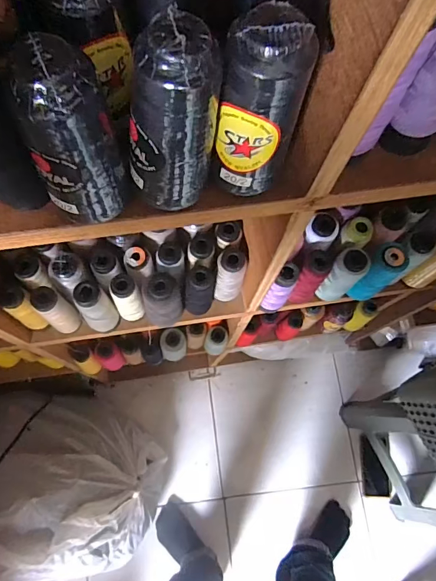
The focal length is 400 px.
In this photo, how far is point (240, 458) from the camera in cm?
116.3

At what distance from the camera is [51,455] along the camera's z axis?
0.87 m

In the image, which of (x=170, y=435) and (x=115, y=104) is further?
(x=170, y=435)

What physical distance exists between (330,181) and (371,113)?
0.06 m

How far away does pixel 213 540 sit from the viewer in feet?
3.50

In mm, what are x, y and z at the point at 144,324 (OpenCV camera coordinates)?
(-110, 52, 586)

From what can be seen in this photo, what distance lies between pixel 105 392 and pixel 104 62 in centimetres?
106.2

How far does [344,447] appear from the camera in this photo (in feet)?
3.90

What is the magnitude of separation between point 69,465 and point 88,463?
4.1cm

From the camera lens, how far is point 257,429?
46.90 inches

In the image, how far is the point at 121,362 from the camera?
0.86 metres

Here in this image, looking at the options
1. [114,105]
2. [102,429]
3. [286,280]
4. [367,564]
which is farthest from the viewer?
[367,564]

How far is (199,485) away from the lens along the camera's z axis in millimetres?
1114

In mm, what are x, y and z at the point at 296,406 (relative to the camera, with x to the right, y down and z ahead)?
(235, 354, 1203)

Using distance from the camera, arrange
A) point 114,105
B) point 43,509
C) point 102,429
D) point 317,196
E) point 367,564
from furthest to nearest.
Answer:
point 367,564, point 102,429, point 43,509, point 317,196, point 114,105

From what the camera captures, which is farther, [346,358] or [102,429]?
[346,358]

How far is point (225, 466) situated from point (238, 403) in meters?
0.19

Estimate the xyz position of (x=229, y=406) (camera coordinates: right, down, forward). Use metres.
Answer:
(0.034, 0.356, 1.194)

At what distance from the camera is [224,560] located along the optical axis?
3.476ft

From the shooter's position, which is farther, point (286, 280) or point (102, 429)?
point (102, 429)

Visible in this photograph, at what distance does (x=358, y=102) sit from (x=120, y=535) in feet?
3.36

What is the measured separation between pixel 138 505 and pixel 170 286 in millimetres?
727

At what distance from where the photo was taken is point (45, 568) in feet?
2.69
